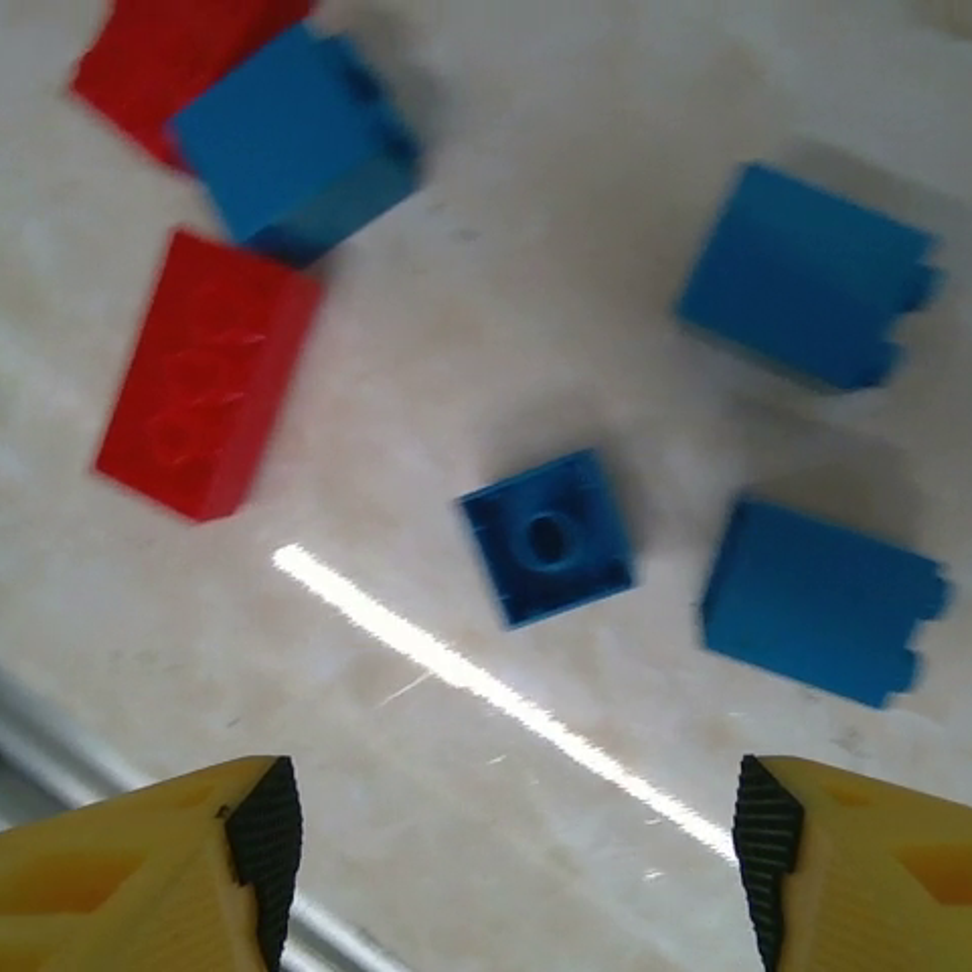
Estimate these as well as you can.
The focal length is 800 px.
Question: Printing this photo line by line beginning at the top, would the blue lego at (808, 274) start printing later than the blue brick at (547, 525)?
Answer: No

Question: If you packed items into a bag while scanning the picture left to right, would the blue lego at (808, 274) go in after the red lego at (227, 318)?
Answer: Yes

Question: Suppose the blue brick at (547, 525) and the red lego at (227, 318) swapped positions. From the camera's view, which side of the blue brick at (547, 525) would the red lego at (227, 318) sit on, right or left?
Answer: Right

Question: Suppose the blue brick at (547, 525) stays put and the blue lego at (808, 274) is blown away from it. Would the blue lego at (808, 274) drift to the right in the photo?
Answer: Yes

